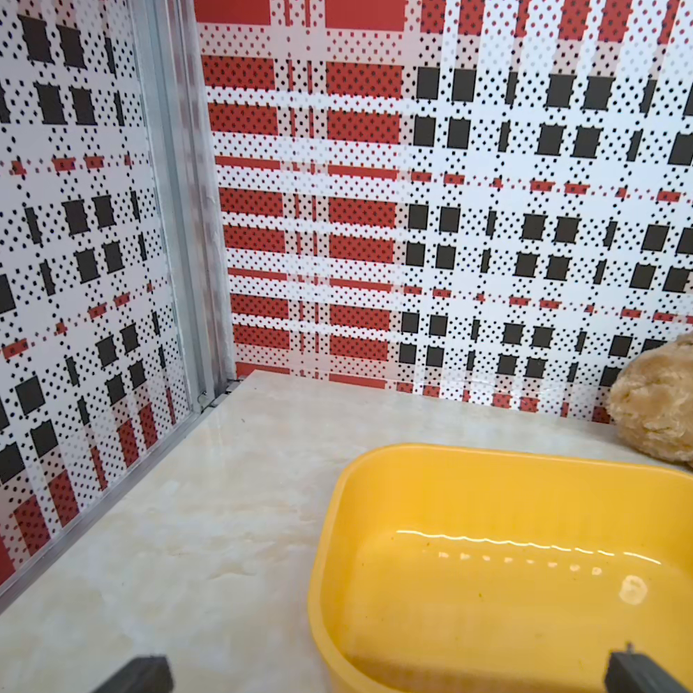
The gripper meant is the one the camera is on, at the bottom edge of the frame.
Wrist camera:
the shallow yellow plastic tub located at x=497, y=567 L-R distance from jaws: 7.5 centimeters right.
forward gap from the jaw tips along the tool axis to the shallow yellow plastic tub located at x=497, y=567: 17.3 centimeters.
